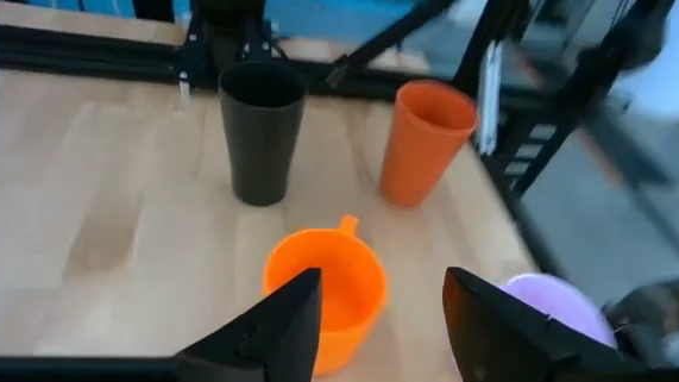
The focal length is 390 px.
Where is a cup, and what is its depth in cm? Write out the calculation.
Position in the image: (261, 87)
Opposite edges: (262, 62), (262, 205)
Apparent size = 205 - 62 = 143 px
Real size ~ 14.6 cm
Depth = focal length * real size / apparent size = 390 * 14.6 / 143 = 39.8 cm
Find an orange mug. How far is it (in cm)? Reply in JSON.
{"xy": [327, 249], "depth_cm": 31.5}
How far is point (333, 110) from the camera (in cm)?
59.5
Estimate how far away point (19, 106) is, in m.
0.46
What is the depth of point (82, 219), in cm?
37.1
